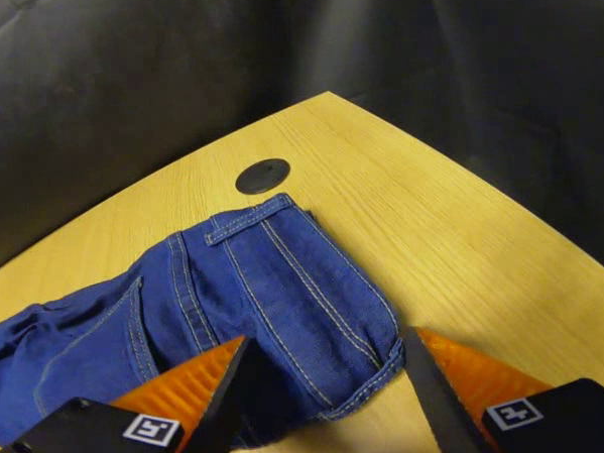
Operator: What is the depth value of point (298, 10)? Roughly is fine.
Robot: roughly 0.34 metres
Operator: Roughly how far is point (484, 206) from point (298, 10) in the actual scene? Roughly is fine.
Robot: roughly 0.36 metres
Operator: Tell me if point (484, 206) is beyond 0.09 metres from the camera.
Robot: yes
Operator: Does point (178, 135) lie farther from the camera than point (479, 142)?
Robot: no
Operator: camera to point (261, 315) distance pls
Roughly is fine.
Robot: roughly 0.17 metres
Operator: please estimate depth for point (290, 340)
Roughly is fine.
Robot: roughly 0.16 metres
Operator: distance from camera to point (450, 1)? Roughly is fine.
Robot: roughly 0.39 metres
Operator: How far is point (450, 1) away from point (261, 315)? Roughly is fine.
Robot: roughly 0.62 metres
